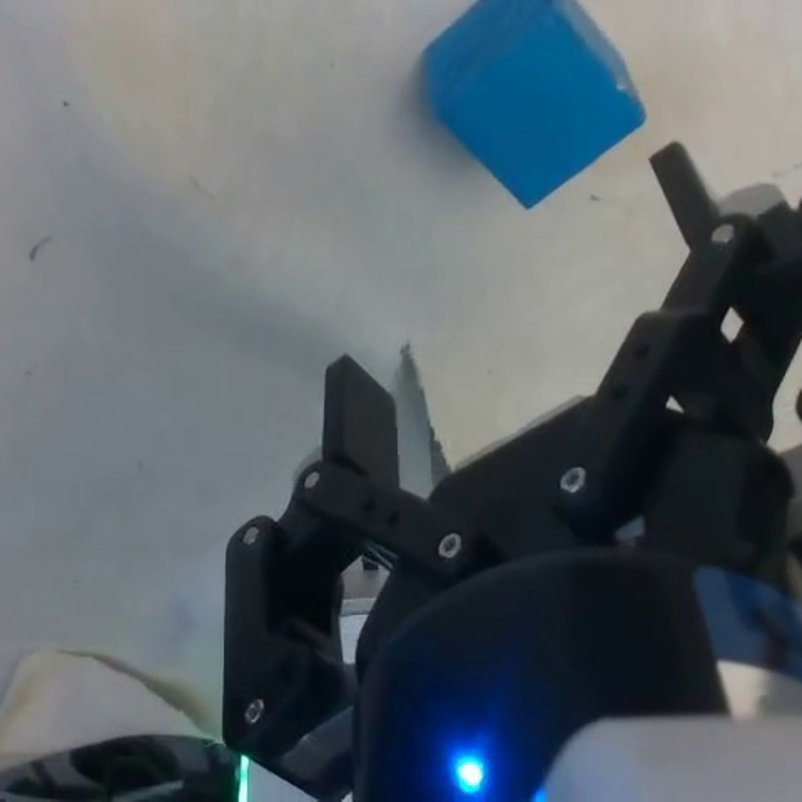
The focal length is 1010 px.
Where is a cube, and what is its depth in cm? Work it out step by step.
Position in the image: (533, 92)
Opposite edges: (460, 140), (600, 31)
Span in pixels = √((600 − 460)² + (140 − 31)²) = 177 px
Real span ≈ 5.7 cm
Depth = focal length × real span / span in pixels = 1010 × 5.7 / 177 = 32.5 cm
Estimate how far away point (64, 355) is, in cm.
44.9
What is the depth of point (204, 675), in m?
0.621
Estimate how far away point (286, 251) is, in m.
0.412
